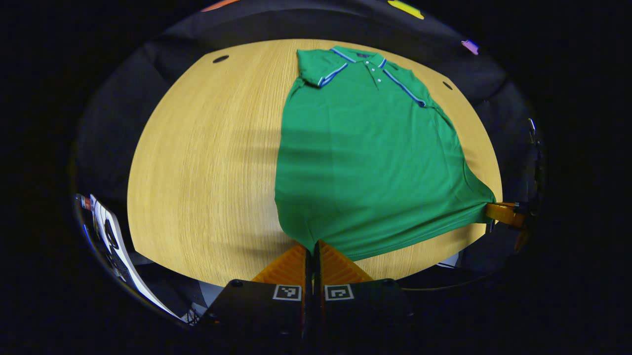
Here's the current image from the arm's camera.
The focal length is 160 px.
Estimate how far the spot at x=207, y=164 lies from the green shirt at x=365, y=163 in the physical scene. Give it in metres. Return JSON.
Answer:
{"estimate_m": 0.240}
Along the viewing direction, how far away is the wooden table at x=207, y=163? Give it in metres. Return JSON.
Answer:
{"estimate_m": 0.202}
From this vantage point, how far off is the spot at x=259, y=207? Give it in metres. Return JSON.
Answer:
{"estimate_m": 0.195}
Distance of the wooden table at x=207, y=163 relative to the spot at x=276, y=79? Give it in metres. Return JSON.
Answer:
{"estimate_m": 0.239}
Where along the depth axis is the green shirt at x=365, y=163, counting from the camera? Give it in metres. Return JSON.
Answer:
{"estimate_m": 0.223}
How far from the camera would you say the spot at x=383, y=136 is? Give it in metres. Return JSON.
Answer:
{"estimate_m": 0.240}
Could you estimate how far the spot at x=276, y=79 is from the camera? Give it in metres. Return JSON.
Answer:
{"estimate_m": 0.262}
